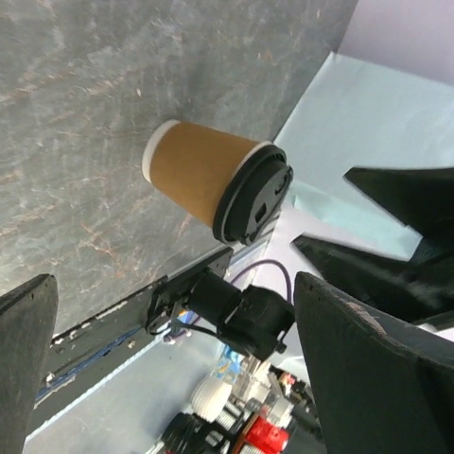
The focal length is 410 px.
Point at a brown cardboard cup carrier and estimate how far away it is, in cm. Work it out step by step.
Position in the image: (220, 172)
Edge pixels: (186, 209), (241, 137)
Span in pixels = √((241 − 186)² + (209 − 137)²) = 91 px
True span ≈ 7.2 cm
Distance from the camera = focal length × true span / span in pixels = 410 × 7.2 / 91 = 32.4 cm
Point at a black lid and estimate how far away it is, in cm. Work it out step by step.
Position in the image: (256, 188)
Edge pixels: (223, 241), (283, 151)
Span in pixels = √((283 − 223)² + (241 − 151)²) = 108 px
True span ≈ 8.5 cm
Distance from the camera = focal length × true span / span in pixels = 410 × 8.5 / 108 = 32.3 cm
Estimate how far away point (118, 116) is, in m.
0.306
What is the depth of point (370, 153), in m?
0.548
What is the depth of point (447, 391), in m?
0.063
